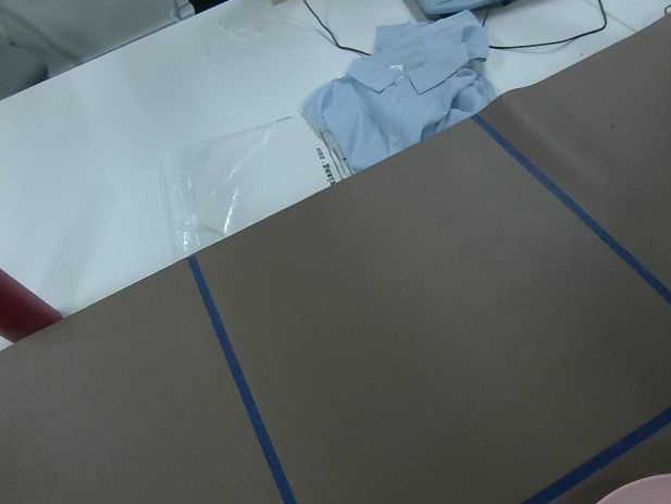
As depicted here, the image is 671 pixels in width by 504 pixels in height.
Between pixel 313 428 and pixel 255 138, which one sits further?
pixel 255 138

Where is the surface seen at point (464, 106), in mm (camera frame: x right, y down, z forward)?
(177, -200, 694)

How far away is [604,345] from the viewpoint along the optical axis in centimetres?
46.7

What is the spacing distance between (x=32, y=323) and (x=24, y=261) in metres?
0.137

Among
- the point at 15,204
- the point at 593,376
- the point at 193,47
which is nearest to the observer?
the point at 593,376

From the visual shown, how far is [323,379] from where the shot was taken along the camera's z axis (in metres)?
0.493

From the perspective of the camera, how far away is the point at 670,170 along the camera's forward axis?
1.823 feet

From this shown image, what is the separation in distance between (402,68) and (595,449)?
0.560m

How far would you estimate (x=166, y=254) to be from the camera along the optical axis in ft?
2.166

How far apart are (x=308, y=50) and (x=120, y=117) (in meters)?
0.326

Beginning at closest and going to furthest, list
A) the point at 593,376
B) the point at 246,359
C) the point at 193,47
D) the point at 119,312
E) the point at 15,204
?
1. the point at 593,376
2. the point at 246,359
3. the point at 119,312
4. the point at 15,204
5. the point at 193,47

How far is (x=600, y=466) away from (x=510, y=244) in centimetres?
22.6

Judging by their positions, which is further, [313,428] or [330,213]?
[330,213]

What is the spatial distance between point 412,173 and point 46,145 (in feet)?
1.960

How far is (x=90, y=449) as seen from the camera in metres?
0.493

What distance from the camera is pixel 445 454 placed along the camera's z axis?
43.9cm

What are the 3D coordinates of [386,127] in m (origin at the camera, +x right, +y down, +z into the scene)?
(0.072, -0.173, 0.709)

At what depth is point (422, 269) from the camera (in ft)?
1.770

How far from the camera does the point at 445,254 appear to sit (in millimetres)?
545

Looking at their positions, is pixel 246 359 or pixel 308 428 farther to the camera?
pixel 246 359

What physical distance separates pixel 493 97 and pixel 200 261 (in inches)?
18.07

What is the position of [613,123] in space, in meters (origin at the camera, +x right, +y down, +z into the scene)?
(0.333, -0.154, 0.602)

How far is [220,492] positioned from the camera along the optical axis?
0.452 m
